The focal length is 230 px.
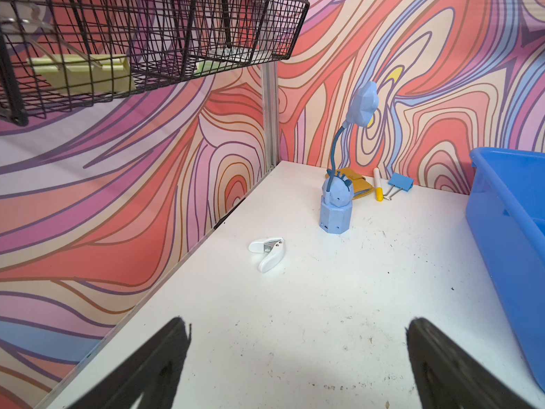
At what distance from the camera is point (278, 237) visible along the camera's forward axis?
1.437 feet

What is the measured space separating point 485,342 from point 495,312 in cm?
5.3

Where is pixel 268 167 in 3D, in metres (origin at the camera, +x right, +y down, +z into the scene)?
(-0.006, -0.108, 0.717)

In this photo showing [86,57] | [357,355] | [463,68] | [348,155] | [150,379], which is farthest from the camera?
[348,155]

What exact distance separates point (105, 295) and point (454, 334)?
470mm

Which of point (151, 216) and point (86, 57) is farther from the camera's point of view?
point (151, 216)

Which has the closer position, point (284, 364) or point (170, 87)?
point (284, 364)

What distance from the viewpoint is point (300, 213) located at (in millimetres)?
489

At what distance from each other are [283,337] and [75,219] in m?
0.285

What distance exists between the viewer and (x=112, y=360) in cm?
30.0

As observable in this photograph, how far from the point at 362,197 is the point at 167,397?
50.6 cm

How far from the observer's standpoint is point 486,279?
1.086 feet

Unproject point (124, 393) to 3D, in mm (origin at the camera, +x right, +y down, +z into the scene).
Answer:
(-39, 48, 68)

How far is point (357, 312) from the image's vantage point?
31.1 cm

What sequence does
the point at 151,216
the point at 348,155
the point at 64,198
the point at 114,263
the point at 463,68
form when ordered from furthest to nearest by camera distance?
the point at 348,155 > the point at 463,68 > the point at 151,216 > the point at 114,263 > the point at 64,198

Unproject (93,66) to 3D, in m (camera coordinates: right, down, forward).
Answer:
(-0.105, -0.077, 0.150)

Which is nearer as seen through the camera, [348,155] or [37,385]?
[37,385]

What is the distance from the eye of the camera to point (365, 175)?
0.633 meters

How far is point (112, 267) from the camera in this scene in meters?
0.357

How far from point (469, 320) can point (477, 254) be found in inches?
5.42

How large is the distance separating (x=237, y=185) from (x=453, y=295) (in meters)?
0.480

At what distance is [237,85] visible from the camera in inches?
20.27

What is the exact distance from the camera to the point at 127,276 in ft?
1.250
